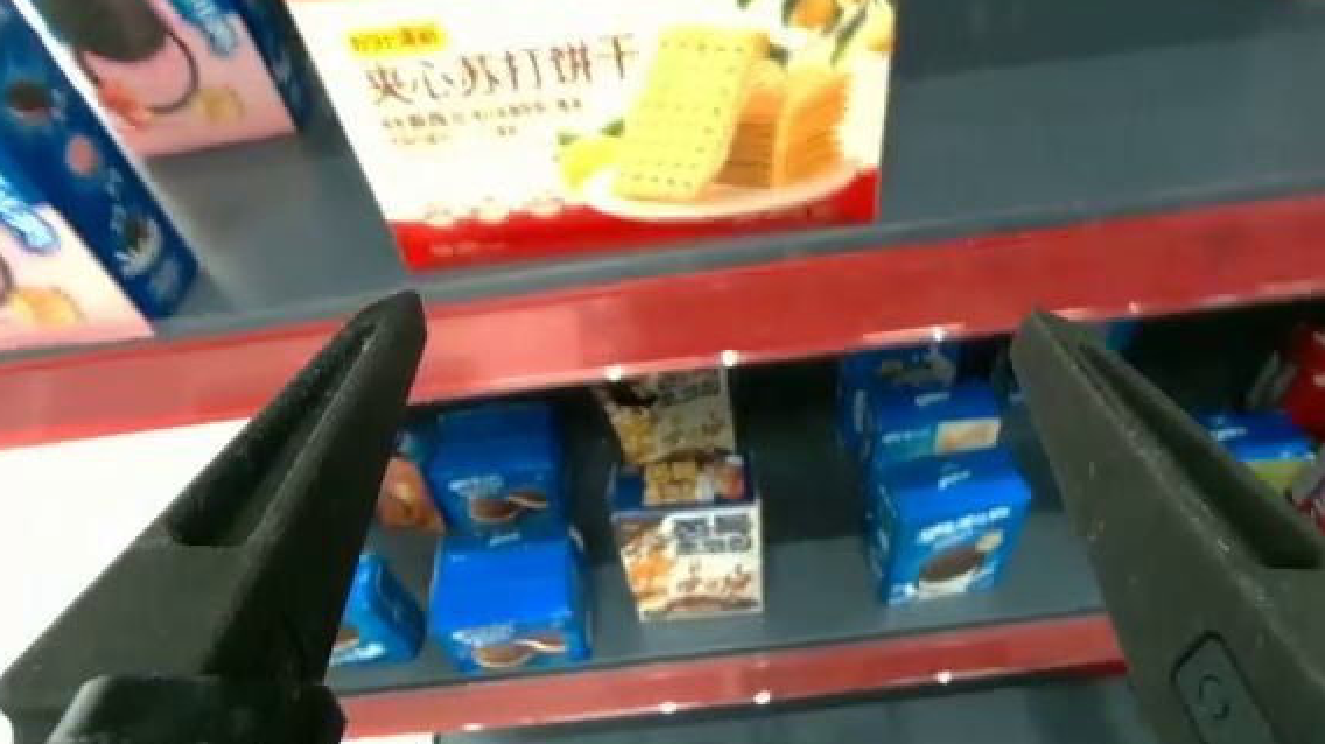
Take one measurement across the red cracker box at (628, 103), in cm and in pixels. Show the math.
Actual span ≈ 19.4 cm
Edge pixels: (334, 103), (885, 103)
Apparent span = 885 − 334 = 551 px
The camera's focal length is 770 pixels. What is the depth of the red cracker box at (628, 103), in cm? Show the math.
Depth = focal length × actual span / apparent span = 770 × 19.4 / 551 = 27.1 cm
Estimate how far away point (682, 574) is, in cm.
58.8
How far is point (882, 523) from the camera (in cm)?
57.3
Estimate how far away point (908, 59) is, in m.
0.397
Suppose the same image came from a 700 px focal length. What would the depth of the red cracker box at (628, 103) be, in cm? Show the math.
Depth = focal length × actual span / apparent span = 700 × 19.4 / 551 = 24.6 cm
